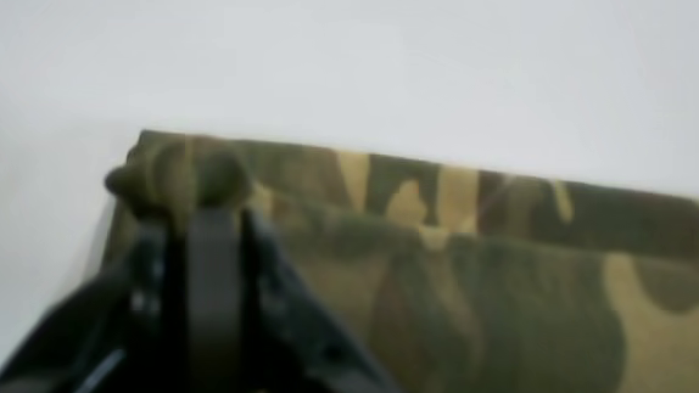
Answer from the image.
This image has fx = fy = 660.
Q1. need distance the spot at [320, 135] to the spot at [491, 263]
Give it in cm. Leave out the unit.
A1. 5.8

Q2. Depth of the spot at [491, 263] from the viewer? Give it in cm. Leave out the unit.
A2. 17.2

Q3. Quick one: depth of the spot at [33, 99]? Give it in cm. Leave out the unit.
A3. 18.9

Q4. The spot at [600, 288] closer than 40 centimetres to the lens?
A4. Yes

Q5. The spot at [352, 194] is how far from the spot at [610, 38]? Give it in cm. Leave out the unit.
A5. 8.2

